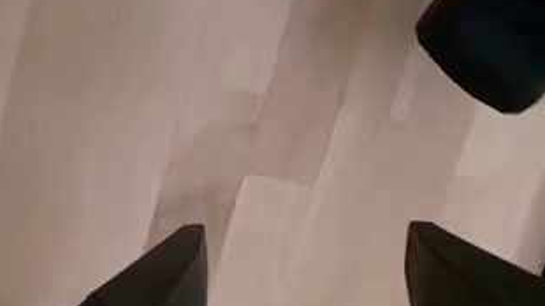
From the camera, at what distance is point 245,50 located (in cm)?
33.3

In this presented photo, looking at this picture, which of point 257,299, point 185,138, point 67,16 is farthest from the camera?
point 257,299

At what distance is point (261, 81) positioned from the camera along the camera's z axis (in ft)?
1.114

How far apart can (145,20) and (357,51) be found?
0.128 meters

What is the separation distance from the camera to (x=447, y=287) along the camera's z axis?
0.088 metres

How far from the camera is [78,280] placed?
1.102ft

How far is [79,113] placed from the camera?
0.316 meters

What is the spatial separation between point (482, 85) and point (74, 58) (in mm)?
209

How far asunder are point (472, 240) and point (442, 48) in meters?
0.188

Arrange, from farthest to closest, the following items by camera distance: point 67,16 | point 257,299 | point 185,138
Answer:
point 257,299
point 185,138
point 67,16

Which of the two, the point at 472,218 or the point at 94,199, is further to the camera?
the point at 472,218

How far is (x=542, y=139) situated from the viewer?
39.8 centimetres

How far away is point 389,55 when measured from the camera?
0.357 m

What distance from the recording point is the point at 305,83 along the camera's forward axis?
34.7 centimetres

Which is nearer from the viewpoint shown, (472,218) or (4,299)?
(4,299)

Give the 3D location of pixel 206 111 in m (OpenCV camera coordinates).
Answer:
(-0.039, -0.024, 0.335)

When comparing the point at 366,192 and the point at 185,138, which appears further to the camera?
the point at 366,192

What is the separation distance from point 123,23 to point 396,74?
16.7 centimetres

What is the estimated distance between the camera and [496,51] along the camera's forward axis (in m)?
0.253

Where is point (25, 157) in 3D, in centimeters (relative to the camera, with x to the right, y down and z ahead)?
(-13.8, 0.2, 31.3)

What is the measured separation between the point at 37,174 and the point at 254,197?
5.01 inches

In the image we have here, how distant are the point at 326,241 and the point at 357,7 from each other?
14.8 cm

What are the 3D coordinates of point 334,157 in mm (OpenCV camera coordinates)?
(39, 3, 362)
